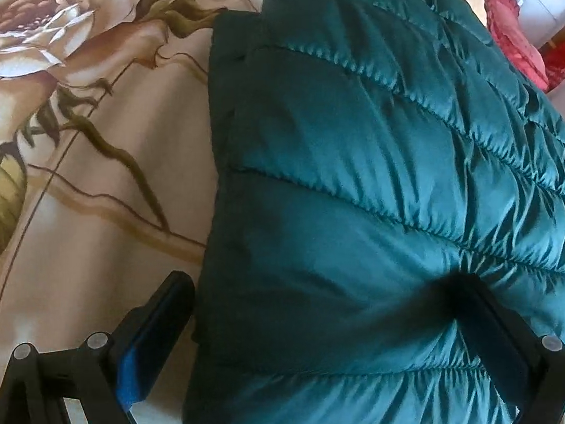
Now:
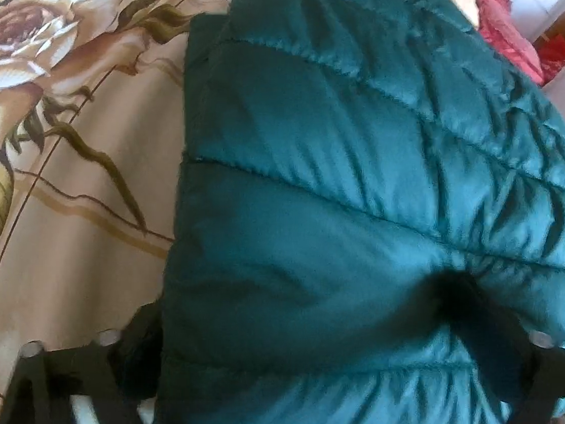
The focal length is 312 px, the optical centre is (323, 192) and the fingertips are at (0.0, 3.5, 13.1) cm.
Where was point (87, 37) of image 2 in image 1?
[103, 27]
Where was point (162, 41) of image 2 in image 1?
[182, 35]
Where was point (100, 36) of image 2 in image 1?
[116, 26]
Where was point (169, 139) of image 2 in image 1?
[190, 138]
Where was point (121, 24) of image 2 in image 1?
[139, 15]
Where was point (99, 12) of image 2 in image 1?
[115, 2]
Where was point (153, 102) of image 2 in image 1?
[174, 99]
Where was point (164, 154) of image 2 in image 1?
[186, 154]
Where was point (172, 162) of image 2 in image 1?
[194, 162]
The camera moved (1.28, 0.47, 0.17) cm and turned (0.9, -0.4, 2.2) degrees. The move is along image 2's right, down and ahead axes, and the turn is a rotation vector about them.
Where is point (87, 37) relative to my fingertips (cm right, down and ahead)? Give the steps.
Match in image 1: (103, 27)
Lens distortion: too large to triangulate
Estimated depth ~ 14.4 cm
Right of the camera ~ -15.7 cm
Down from the camera ~ -10.3 cm
From the fingertips = (right, down, depth) - fingertips = (-15.7, -10.3, 14.4) - (0.0, 3.5, 13.1) = (-15.7, -13.8, 1.3) cm
Between the fingers? no
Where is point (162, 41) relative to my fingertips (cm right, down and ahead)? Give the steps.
Match in image 1: (182, 35)
Lens distortion: too large to triangulate
Estimated depth ~ 16.9 cm
Right of the camera ~ -10.6 cm
Down from the camera ~ -9.9 cm
From the fingertips = (right, down, depth) - fingertips = (-10.6, -9.9, 16.9) - (0.0, 3.5, 13.1) = (-10.6, -13.4, 3.8) cm
Between the fingers? no
